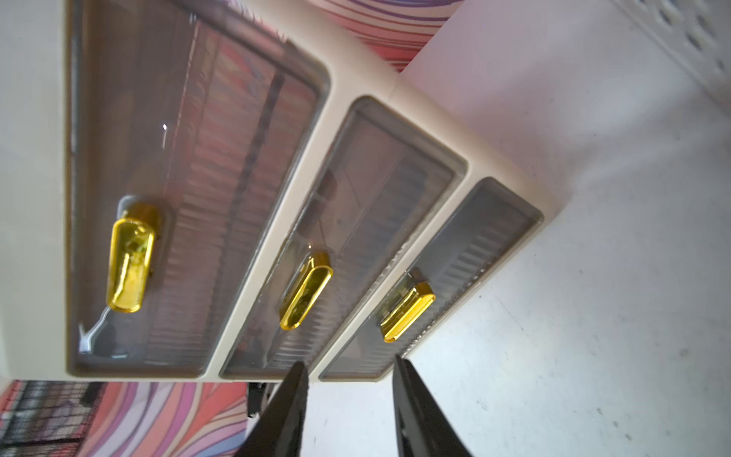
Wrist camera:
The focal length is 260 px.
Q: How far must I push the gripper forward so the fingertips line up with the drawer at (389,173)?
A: approximately 5.4 cm
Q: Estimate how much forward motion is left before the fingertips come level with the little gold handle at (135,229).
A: approximately 2.5 cm
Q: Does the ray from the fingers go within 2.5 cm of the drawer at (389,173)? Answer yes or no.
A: no
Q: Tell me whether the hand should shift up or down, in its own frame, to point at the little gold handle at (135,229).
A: up
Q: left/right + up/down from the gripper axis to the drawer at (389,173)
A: 1.5 cm to the right; 5.6 cm up
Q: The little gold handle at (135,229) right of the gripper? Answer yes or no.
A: no
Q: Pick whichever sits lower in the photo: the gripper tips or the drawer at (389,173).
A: the gripper tips
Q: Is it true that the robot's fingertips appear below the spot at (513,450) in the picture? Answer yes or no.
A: no
